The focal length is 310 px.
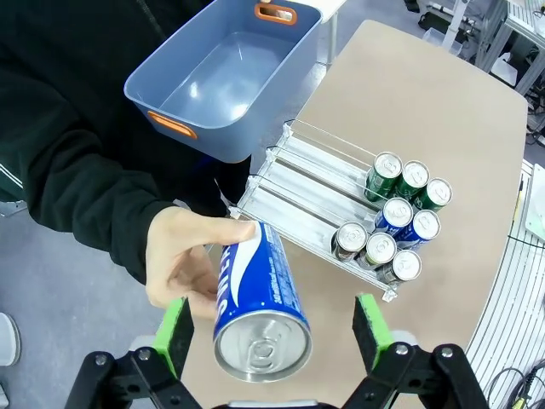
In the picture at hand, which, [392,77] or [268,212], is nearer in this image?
[268,212]

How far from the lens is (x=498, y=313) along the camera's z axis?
635mm

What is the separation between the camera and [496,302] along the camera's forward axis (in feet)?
2.12

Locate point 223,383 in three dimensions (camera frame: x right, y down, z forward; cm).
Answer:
(-10.2, 36.0, 54.7)

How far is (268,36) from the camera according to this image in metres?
0.51

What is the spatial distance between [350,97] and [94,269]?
1.65 metres

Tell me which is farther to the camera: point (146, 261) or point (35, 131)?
point (35, 131)

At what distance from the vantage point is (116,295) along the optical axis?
151.7 cm

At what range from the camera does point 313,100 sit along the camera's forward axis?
2.413 ft

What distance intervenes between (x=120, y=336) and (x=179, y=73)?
4.955ft

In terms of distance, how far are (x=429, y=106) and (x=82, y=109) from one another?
776 mm

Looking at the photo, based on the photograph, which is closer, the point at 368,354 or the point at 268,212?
the point at 368,354

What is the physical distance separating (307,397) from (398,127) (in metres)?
0.64

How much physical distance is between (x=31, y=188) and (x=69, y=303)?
161.6 centimetres

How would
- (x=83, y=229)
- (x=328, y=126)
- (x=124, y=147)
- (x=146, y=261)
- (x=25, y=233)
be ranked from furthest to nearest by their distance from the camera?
(x=25, y=233)
(x=328, y=126)
(x=124, y=147)
(x=83, y=229)
(x=146, y=261)

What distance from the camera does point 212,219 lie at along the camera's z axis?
0.744 feet

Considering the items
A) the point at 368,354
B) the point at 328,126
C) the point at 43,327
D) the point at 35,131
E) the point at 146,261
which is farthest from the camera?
the point at 43,327

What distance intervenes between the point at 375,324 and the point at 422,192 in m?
0.46

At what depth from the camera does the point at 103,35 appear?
0.38 m

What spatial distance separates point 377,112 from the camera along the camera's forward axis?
2.319 ft

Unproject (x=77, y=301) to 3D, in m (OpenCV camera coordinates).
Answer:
(-1.172, 0.568, 1.512)

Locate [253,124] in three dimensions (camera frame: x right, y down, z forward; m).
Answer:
(-0.026, -0.104, 0.382)

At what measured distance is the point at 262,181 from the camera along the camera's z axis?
672 mm
